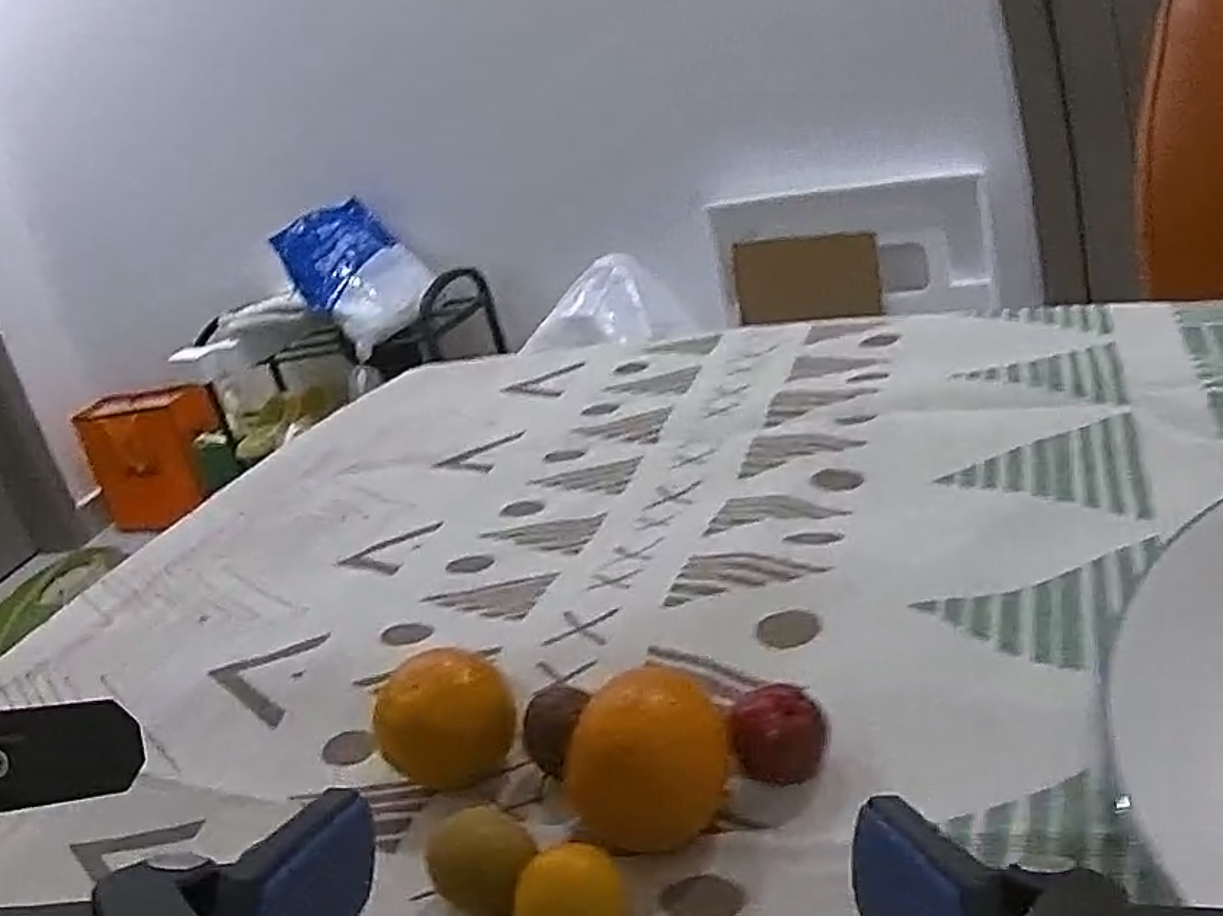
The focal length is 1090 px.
Operator: Sweeping across the picture rightward, which of the dark red fruit @ x=777, y=729 or the small orange fruit @ x=445, y=708 gets touched first?
Robot: the small orange fruit
Operator: Which side of the small orange fruit @ x=445, y=708, left or right as the camera sees it, would you poke so that it slides closer to the dark red fruit @ x=777, y=729?
Robot: left
